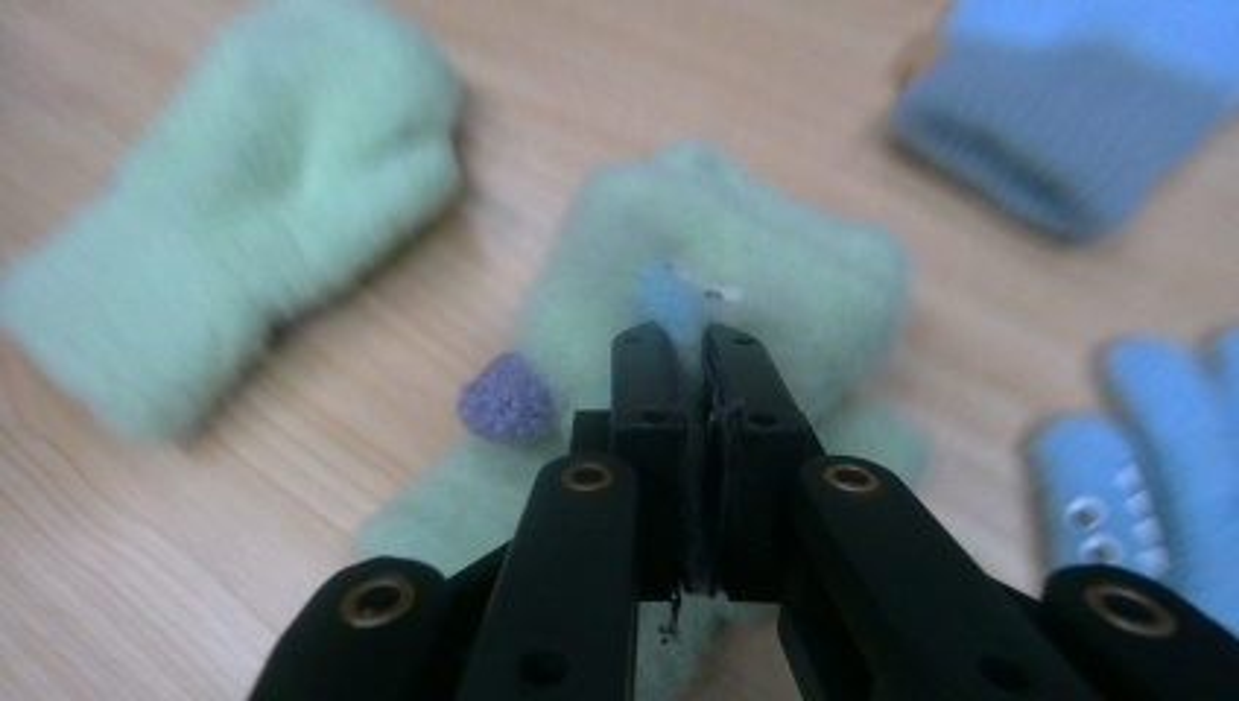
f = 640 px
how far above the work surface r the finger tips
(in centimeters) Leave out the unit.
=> 2.5
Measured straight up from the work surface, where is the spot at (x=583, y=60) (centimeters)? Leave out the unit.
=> 0.0
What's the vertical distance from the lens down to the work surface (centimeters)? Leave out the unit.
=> 12.9
